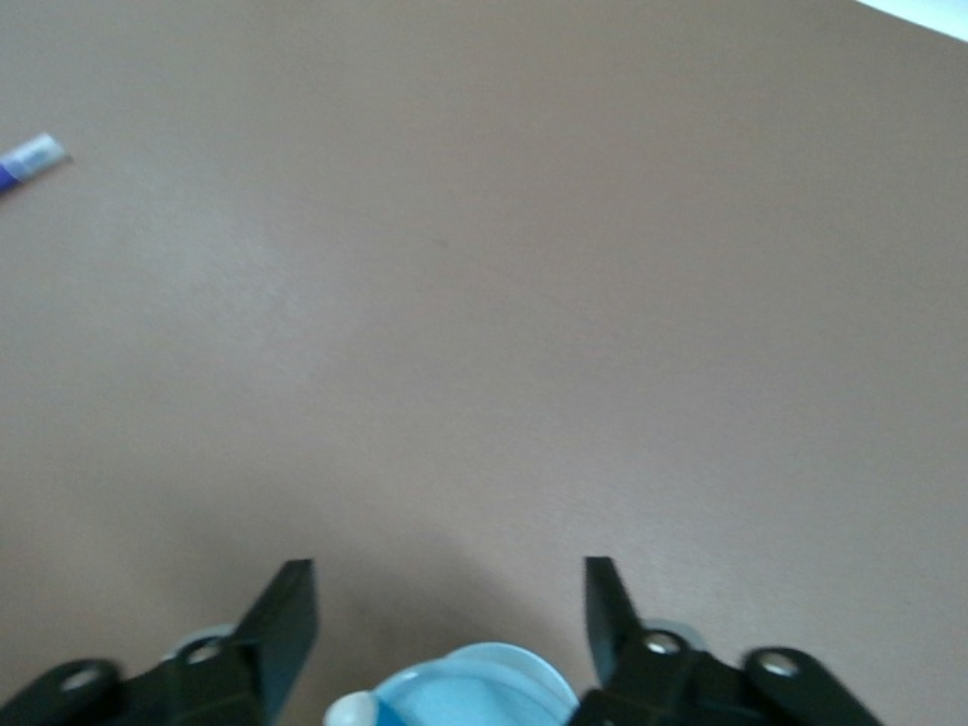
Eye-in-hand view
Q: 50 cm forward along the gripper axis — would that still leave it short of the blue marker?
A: No.
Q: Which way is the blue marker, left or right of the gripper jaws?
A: Left.
